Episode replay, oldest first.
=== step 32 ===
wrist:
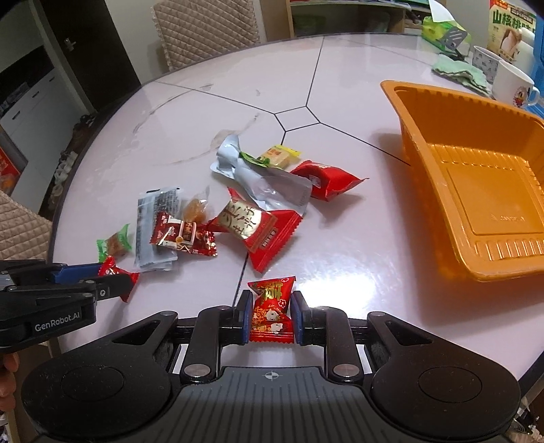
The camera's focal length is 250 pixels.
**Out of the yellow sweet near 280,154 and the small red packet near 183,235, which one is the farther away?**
yellow sweet

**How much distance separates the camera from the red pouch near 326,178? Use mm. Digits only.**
193

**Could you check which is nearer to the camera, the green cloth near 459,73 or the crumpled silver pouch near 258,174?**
crumpled silver pouch

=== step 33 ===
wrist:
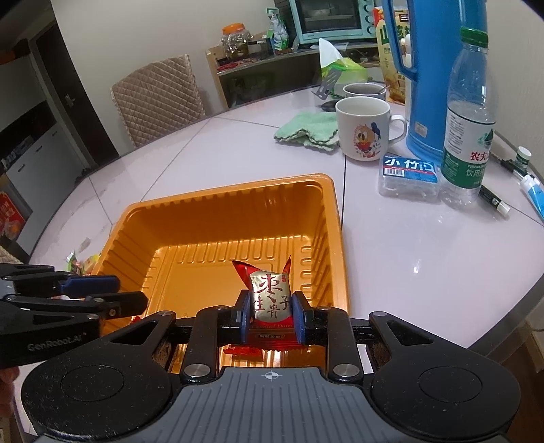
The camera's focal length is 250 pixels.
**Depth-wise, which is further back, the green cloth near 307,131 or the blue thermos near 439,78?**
green cloth

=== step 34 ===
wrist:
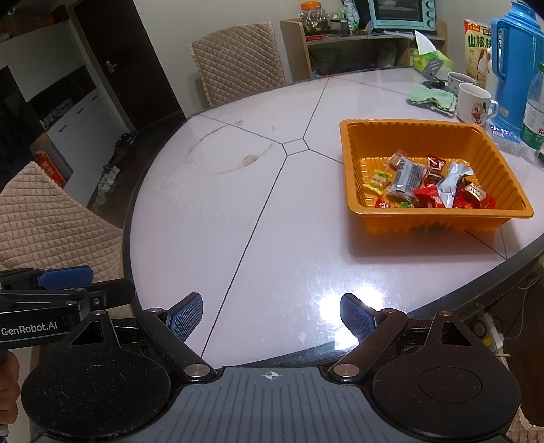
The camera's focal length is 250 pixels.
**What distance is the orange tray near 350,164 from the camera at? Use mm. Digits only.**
318

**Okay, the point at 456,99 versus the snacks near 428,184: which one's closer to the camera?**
snacks near 428,184

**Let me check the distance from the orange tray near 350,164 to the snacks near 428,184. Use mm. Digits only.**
145

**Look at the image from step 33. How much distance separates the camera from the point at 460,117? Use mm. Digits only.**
196

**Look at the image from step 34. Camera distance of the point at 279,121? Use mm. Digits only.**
564

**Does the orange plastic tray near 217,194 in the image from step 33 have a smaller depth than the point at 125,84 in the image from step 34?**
yes

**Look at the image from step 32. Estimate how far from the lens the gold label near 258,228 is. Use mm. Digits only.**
183

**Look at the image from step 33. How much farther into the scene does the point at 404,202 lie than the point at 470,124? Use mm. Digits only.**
113

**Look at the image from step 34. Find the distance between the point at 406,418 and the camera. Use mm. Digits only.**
37

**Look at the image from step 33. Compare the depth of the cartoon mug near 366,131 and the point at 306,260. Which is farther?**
cartoon mug near 366,131

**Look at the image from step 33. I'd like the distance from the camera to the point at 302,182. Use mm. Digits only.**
262

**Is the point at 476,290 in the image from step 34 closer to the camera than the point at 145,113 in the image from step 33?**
yes

